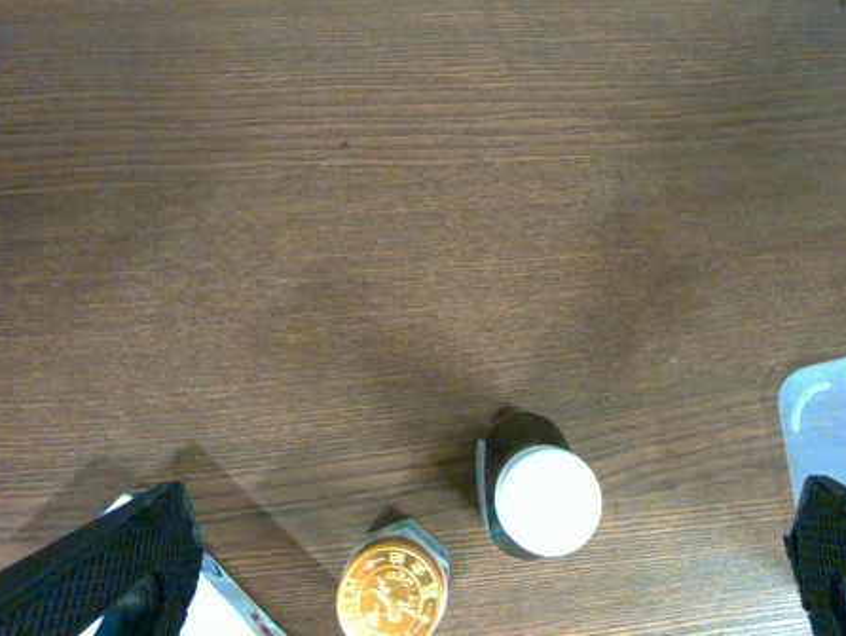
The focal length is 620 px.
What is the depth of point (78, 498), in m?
0.268
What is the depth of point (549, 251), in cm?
31.0
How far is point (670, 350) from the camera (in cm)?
30.3
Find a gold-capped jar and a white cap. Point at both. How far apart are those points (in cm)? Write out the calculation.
Gold-capped jar: pixel (391, 598), depth ≈ 22.1 cm
White cap: pixel (547, 490), depth ≈ 17.6 cm
Offset in the image plane ≈ 7.5 cm
Depth offset = 22.1 − 17.6 = 4.5 cm
Straight-line distance = √(offset in the image plane² + depth offset²) = √(7.5² + 4.5²) = 8.7 cm
